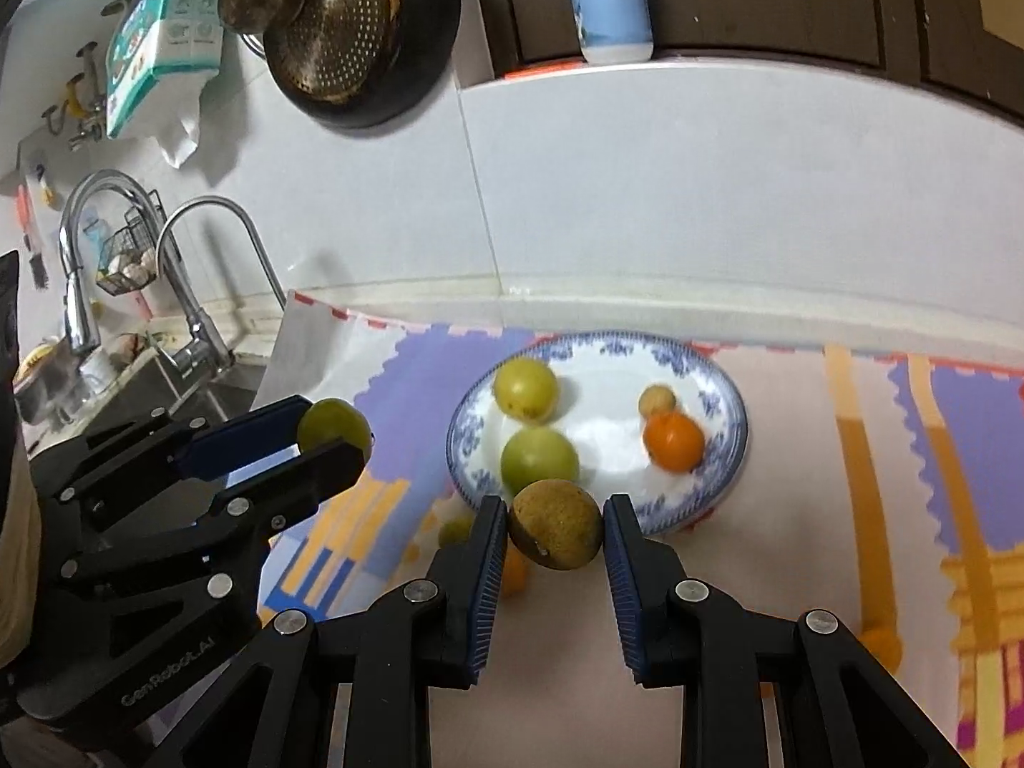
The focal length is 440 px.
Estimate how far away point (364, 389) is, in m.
0.417
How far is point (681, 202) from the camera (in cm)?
32.1
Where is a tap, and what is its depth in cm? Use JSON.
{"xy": [204, 346], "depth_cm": 52.1}
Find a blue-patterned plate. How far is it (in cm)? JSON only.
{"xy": [605, 372], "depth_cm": 37.1}
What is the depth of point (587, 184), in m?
0.335
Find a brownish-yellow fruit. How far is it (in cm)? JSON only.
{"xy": [554, 517], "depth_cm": 10.9}
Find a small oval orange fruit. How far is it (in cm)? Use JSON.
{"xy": [673, 437], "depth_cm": 26.2}
